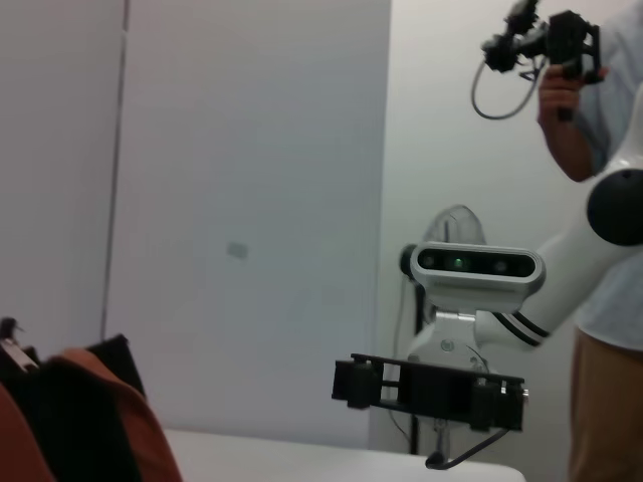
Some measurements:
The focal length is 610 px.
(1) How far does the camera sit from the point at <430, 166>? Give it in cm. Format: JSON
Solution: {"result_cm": 243.7}
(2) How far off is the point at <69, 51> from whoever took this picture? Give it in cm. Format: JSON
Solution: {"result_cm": 81.1}
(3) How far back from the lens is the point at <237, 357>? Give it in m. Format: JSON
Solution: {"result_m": 0.890}
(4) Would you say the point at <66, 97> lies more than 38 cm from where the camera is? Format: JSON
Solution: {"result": true}
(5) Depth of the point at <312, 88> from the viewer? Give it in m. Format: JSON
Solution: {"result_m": 0.867}
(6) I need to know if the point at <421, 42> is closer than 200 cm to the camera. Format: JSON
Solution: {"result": false}
